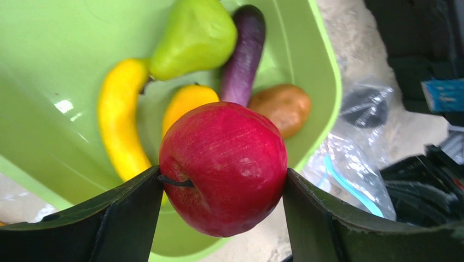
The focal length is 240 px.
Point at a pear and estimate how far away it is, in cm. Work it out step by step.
Location: (197, 43)
Edges: (160, 40), (236, 40)
Apparent size = 236 - 160 = 76 px
True size ≈ 6.8 cm
Distance from the camera = focal length × true size / apparent size = 240 × 6.8 / 76 = 21.5 cm
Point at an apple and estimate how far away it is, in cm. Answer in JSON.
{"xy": [222, 152], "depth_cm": 11.3}
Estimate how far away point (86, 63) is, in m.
0.219
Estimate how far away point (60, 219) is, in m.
0.068
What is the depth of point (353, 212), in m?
0.079
